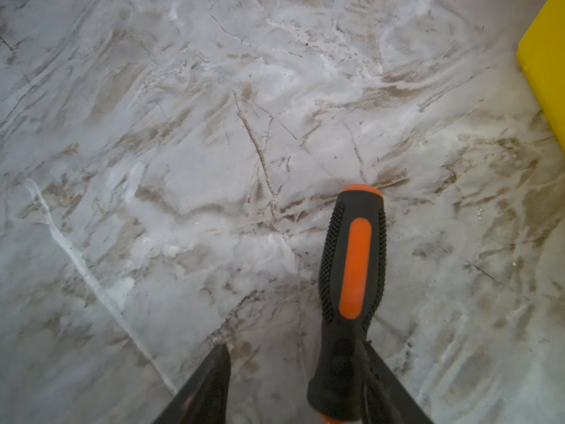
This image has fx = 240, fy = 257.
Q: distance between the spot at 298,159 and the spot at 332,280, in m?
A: Around 0.082 m, point to point.
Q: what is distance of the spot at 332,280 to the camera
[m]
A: I'd estimate 0.103 m.
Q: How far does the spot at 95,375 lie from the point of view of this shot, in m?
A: I'd say 0.139 m.
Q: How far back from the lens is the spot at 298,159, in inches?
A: It's 6.2 in away.
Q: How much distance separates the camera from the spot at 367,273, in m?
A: Roughly 0.099 m from the viewpoint.
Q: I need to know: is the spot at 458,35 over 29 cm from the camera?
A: No
